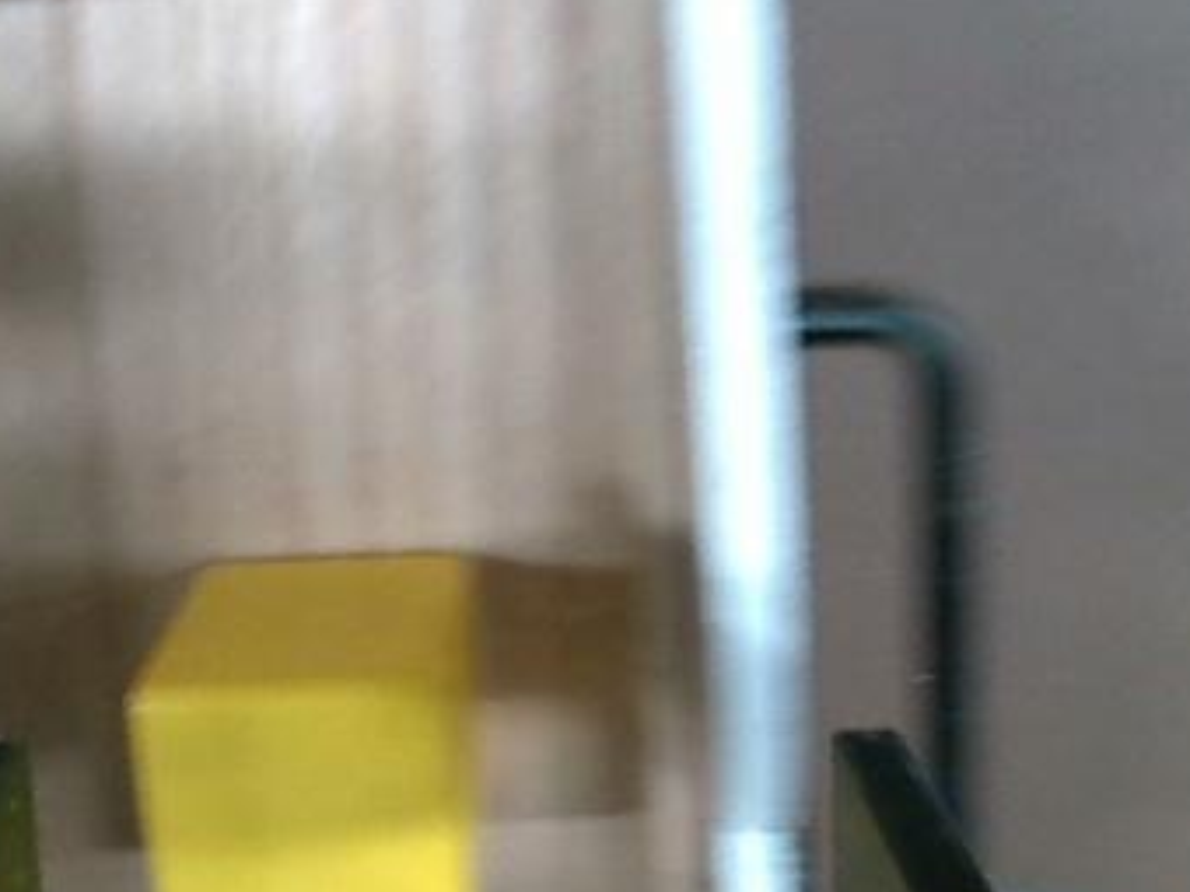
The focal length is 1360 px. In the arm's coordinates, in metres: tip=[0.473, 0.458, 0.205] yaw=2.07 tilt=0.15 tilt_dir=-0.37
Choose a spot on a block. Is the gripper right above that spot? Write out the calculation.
Block: at (299, 711)
Spot straight below the gripper: (503, 523)
Error right in the picture ≈ -0.023 m
Error up in the picture ≈ -0.007 m
Picture right, in the arm's axes = (cos(yaw), sin(yaw)) = (cos(2.07), sin(2.07)) = (-0.479, 0.878)
Picture up, in the arm's axes = (-sin(yaw), cos(yaw)) = (-0.878, -0.479)
Move = error right × picture right + error up × picture up = -0.023 × (-0.479, 0.878) + (-0.007) × (-0.878, -0.479) = (0.017, -0.017) m
Target = tip + move = (0.473, 0.458) + (0.017, -0.017) = (0.490, 0.441) m
Length of the move = √(0.017² + (-0.017)²) = 0.024 m
Lined up (within 0.02 m)? 0.024 ≥ 0.02, so no
